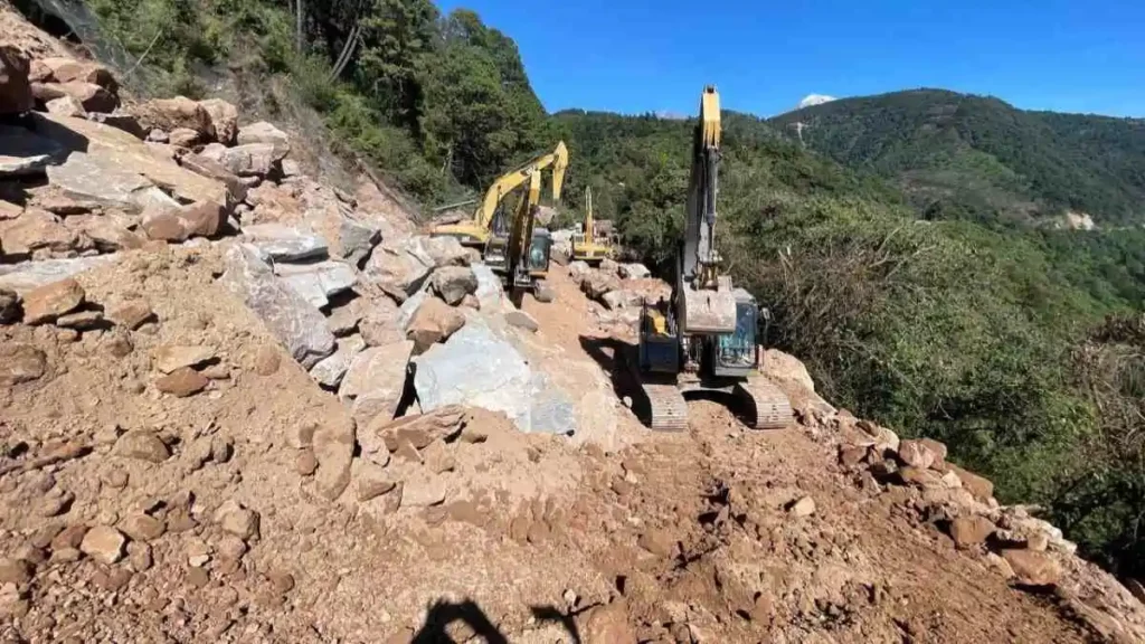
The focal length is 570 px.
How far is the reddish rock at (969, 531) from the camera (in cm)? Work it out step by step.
Edges: (948, 529), (995, 529)
Physical span ≈ 40.1 cm
Apparent span = 995 - 948 = 47 px
Depth = focal length · physical span / apparent span = 570 · 40.1 / 47 = 486.3 cm
